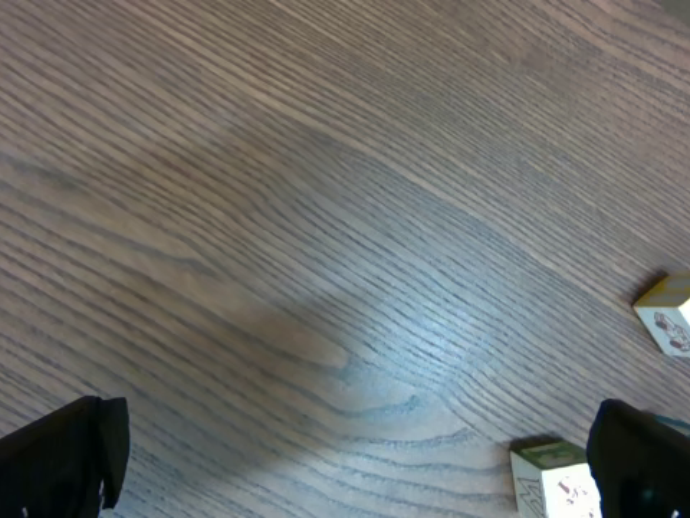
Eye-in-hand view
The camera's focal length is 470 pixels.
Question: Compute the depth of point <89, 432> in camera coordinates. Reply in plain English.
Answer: Somewhere near 8.7 centimetres.

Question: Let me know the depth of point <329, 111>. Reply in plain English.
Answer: I'd estimate 22.9 centimetres.

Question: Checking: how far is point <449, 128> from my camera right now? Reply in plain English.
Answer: The depth is 23.7 centimetres.

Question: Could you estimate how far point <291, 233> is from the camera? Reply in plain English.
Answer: Close to 22.0 centimetres.

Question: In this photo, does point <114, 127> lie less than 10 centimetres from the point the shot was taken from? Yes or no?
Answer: No.

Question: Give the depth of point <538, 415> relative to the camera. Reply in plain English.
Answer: Close to 22.9 centimetres.

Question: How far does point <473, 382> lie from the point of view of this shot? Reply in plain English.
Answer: Point <473, 382> sits about 22.6 centimetres away.

